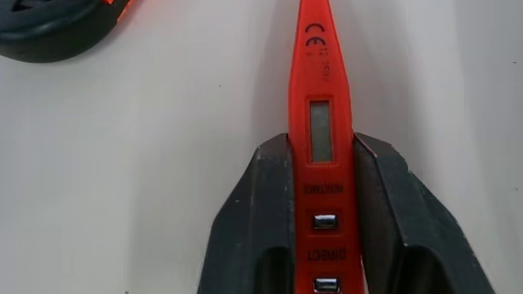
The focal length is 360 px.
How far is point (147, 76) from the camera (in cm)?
10.8
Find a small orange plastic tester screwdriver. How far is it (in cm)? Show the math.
Position in the image: (321, 136)
Opposite edges: (290, 123), (351, 121)
Apparent size = √((351 - 290)² + (123 - 121)²) = 61 px
Actual size ≈ 1.5 cm
Depth = focal length × actual size / apparent size = 360 × 1.5 / 61 = 8.9 cm
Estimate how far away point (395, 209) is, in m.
0.06
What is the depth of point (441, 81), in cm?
10.5
